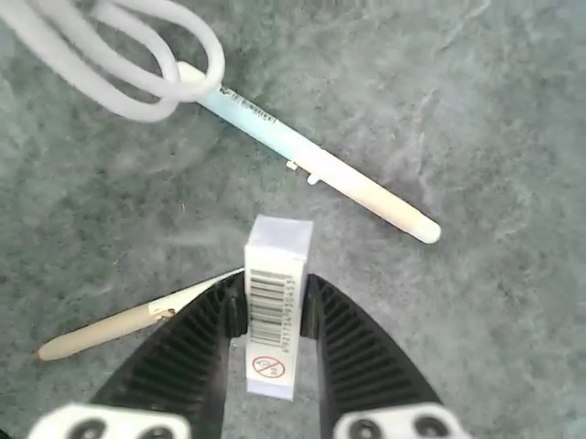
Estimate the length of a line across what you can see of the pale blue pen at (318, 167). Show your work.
Actual size ≈ 1.7 cm
Edges: (309, 183), (328, 153)
Size in pixels = sqrt((328 - 309)^2 + (183 - 153)^2) = 36 px
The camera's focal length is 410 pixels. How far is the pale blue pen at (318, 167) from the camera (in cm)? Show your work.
Distance from the camera = focal length * actual size / size in pixels = 410 * 1.7 / 36 = 19.4 cm
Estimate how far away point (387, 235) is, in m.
0.208
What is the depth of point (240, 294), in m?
0.122
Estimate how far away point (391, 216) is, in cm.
19.8
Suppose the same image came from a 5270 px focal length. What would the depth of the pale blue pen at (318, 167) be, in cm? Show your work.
Distance from the camera = focal length * actual size / size in pixels = 5270 * 1.7 / 36 = 248.9 cm
